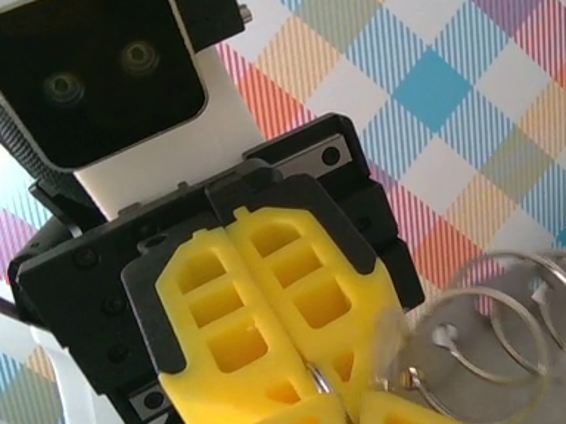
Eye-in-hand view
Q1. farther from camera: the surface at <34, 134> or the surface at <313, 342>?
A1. The surface at <34, 134>.

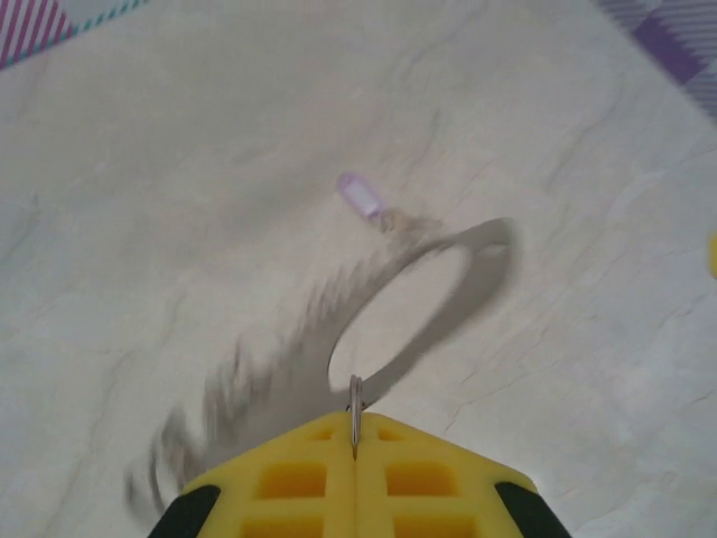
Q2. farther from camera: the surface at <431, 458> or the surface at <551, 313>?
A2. The surface at <551, 313>.

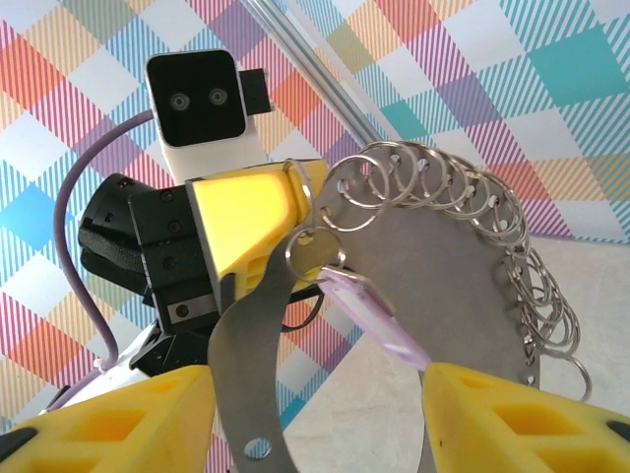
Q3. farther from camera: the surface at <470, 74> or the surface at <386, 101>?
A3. The surface at <386, 101>.

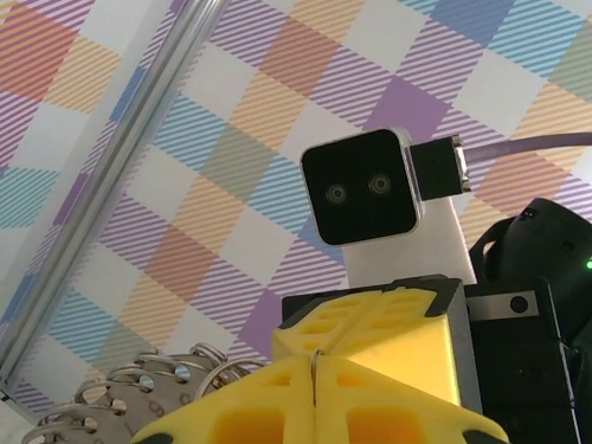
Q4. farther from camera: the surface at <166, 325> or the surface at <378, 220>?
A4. The surface at <166, 325>.

